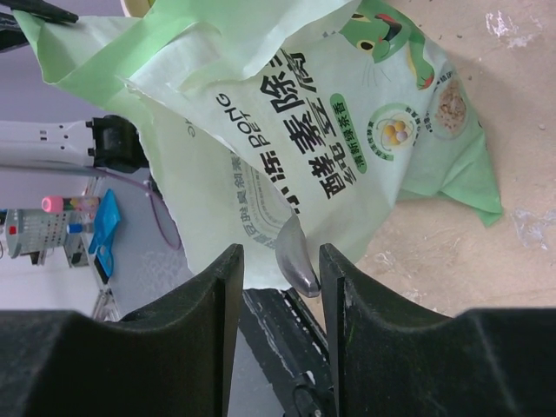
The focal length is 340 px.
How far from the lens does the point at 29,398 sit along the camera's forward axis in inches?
1.20

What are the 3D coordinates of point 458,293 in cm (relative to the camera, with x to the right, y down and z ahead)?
(16.3, 7.5, 31.6)

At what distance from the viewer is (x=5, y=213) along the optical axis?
1.366 metres

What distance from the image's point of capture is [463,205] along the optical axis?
312 millimetres

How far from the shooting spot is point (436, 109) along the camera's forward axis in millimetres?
248

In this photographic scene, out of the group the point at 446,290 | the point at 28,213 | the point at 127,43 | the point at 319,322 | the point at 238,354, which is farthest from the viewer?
the point at 28,213

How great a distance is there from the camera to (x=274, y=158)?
17.9cm

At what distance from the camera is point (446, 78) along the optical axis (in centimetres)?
24.1

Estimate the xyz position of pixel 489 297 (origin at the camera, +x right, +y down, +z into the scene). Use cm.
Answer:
(18.2, 7.4, 29.8)

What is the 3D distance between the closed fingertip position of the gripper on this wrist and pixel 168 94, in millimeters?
90

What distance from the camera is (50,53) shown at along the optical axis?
17.3 centimetres

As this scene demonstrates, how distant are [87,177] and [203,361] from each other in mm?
1216

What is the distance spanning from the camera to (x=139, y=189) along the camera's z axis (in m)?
0.778

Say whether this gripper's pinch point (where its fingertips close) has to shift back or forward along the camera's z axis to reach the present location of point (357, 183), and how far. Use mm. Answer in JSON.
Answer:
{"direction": "forward", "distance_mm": 74}

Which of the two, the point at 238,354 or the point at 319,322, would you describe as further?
the point at 238,354

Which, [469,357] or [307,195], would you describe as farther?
[307,195]

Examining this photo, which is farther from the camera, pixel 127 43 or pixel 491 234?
pixel 491 234

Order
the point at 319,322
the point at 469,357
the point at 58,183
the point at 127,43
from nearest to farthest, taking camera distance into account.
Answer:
the point at 469,357 < the point at 127,43 < the point at 319,322 < the point at 58,183

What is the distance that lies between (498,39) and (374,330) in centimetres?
33.1

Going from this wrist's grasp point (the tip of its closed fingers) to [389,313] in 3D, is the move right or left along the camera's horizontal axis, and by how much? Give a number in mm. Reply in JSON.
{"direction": "right", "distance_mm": 24}

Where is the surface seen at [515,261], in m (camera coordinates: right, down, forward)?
(0.195, 0.041, 0.284)

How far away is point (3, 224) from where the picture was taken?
1.366 meters

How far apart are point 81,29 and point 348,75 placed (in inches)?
6.82

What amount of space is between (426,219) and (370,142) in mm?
135

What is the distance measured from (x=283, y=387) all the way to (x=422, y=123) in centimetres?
38.7

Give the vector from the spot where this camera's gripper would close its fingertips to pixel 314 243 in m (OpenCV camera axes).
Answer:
(0.017, 0.000, 0.027)

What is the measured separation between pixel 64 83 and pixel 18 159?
46.9 cm
